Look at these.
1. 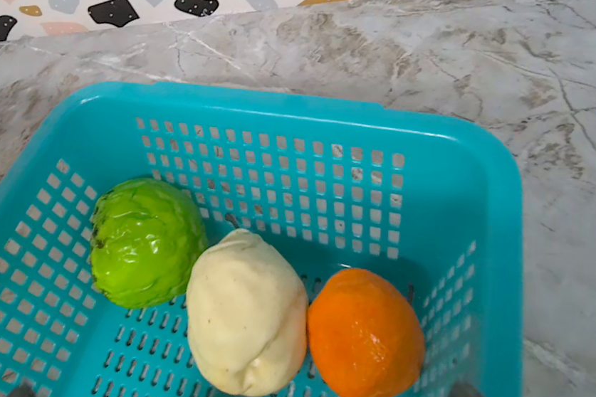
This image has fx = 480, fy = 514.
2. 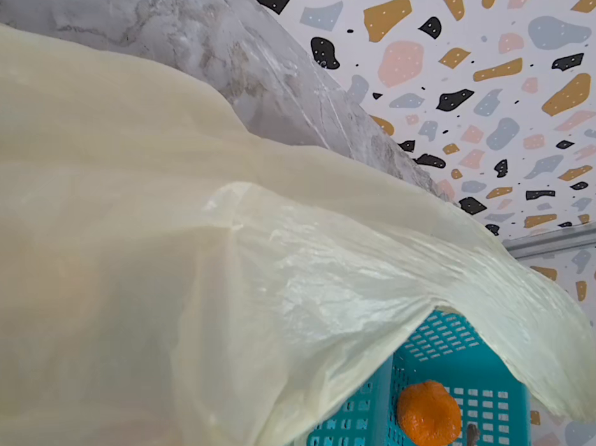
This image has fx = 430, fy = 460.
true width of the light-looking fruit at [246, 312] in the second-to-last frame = 6.1cm
